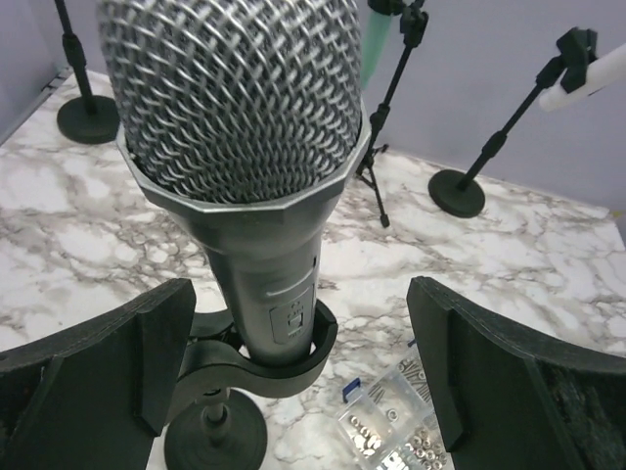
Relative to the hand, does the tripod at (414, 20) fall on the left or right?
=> Right
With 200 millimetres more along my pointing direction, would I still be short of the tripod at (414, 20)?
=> Yes
